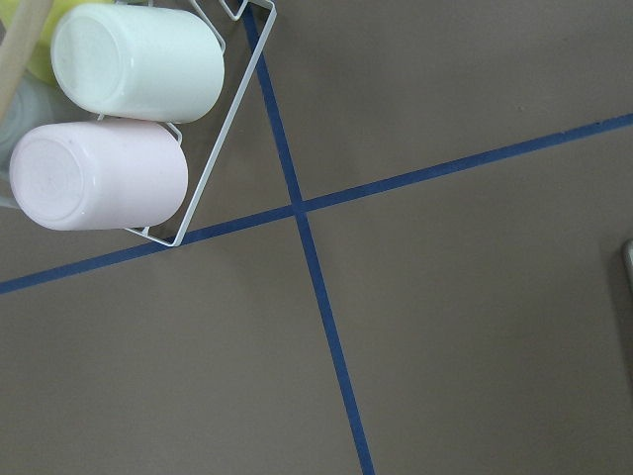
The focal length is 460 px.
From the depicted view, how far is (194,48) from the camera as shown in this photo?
0.289 metres

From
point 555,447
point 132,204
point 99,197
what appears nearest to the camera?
point 99,197

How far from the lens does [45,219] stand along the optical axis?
24.9 centimetres

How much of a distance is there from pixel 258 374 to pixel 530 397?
230 mm

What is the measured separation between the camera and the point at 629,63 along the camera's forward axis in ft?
1.274

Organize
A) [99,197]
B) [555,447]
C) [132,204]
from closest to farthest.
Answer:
[99,197] < [132,204] < [555,447]

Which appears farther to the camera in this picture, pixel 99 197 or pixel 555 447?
pixel 555 447

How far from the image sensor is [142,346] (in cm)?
40.0

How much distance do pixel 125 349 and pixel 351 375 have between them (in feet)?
0.649

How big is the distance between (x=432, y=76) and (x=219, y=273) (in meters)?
0.250

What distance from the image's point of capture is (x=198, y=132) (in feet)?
1.319

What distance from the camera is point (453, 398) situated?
0.389 meters

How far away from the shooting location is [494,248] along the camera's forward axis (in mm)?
390

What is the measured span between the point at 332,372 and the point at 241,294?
0.103 metres

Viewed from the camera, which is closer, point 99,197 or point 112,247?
point 99,197

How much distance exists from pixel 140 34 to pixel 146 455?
337mm

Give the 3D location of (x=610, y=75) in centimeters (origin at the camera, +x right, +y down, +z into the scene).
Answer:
(25.0, -14.0, 38.9)

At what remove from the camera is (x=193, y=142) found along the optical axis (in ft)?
1.319

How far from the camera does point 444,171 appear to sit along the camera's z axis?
15.49 inches

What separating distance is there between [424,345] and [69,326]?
0.309 meters

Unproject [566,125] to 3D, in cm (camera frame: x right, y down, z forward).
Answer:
(21.1, -9.8, 39.0)

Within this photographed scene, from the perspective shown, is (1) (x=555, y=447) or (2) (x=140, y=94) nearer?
(2) (x=140, y=94)

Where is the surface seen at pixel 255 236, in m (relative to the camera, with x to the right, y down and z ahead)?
(-0.053, -0.004, 0.399)
